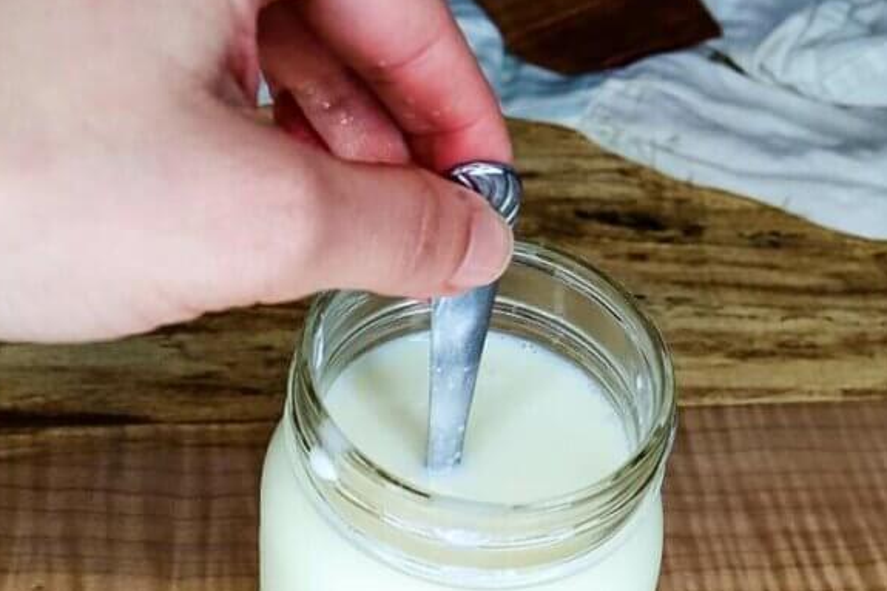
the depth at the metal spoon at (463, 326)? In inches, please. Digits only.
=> 20.5
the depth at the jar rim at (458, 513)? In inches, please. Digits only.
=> 20.0
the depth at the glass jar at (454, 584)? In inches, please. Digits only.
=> 20.5
